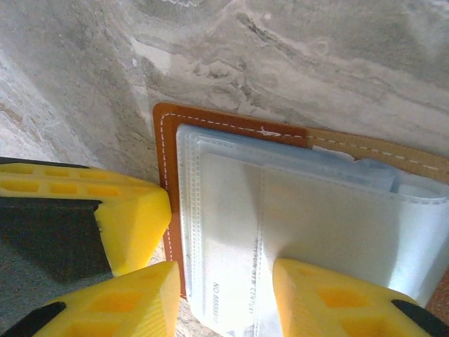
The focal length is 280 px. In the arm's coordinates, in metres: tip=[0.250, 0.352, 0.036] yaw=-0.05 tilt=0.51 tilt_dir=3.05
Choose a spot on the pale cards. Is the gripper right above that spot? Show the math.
Pale cards: at (231, 211)
Spot straight below the gripper: (240, 256)
Error right in the image: about -0.004 m
Error up in the image: about 0.018 m
Image right, in the arm's axes = (cos(yaw), sin(yaw)) = (cos(-0.05), sin(-0.05)) = (0.999, -0.050)
Image up, in the arm's axes = (-sin(yaw), cos(yaw)) = (0.050, 0.999)
Move = error right * image right + error up * image up = -0.004 * (0.999, -0.050) + 0.018 * (0.050, 0.999) = (-0.003, 0.018) m
New position = tip + move = (0.250, 0.352) + (-0.003, 0.018) = (0.247, 0.370) m
Length of the move = sqrt((-0.003)^2 + 0.018^2) = 0.018 m
Lined up (within 0.02 m)? 0.018 < 0.02, so yes
